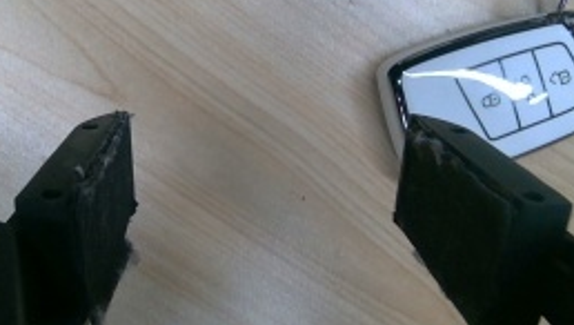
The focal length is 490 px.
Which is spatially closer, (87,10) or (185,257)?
(87,10)

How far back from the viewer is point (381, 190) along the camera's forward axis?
0.160 meters

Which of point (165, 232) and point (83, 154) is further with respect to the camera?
point (165, 232)

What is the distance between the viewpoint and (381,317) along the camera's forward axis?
0.552ft

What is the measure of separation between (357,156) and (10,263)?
11.4 cm

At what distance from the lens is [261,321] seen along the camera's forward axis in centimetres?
15.9

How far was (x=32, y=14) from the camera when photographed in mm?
127

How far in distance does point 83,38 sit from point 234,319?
99mm

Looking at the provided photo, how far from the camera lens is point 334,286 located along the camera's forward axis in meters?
0.163

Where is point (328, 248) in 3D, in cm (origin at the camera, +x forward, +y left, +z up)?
(16.0, -1.3, -2.7)

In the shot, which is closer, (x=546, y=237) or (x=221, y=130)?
(x=546, y=237)

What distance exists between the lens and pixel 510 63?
14.3 centimetres

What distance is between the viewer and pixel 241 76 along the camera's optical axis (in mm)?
143

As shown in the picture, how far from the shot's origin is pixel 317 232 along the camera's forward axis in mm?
158

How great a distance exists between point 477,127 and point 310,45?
0.053 metres

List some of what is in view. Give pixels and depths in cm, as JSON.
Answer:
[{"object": "white key fob", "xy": [503, 94], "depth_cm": 14.4}]

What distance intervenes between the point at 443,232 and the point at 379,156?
70mm

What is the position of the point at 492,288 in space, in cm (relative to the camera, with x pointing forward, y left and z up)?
(7.7, -3.0, -1.8)
